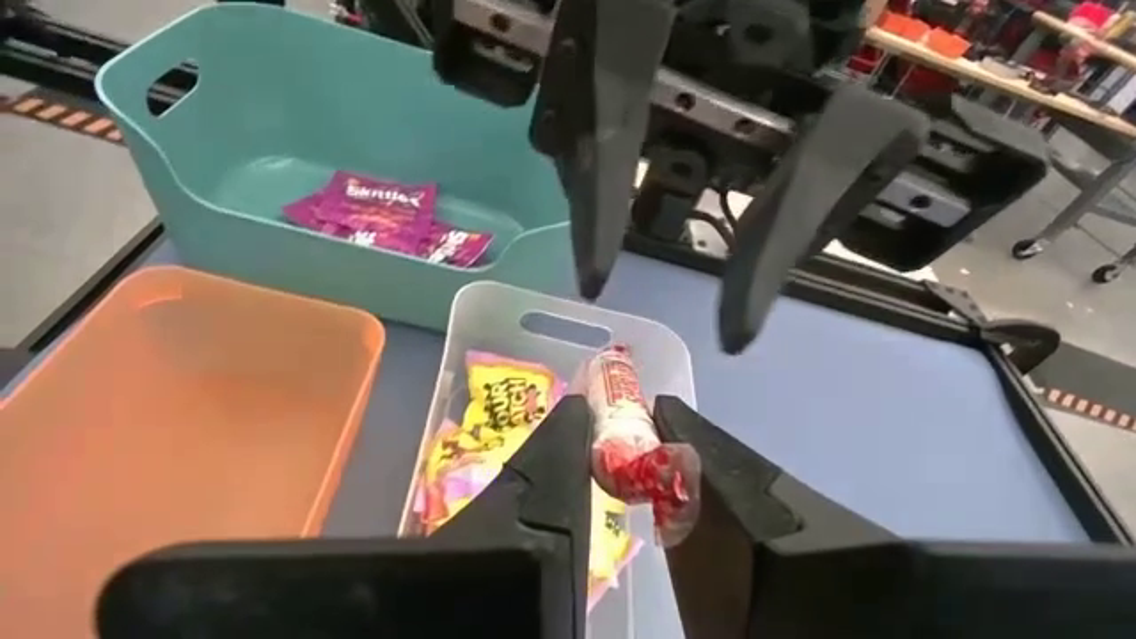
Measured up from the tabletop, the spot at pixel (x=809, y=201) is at 24.4 centimetres.
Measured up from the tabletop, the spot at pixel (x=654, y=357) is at 6.5 centimetres.
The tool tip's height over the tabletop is 22.2 centimetres.
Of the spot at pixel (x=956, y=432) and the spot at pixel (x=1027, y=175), the spot at pixel (x=1027, y=175) is higher.
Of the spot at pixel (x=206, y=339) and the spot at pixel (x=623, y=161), the spot at pixel (x=206, y=339) is lower.
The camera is 30.7 centimetres above the tabletop.
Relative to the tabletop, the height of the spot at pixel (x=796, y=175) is 24.7 centimetres.
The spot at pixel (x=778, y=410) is 0.0 centimetres above the tabletop.
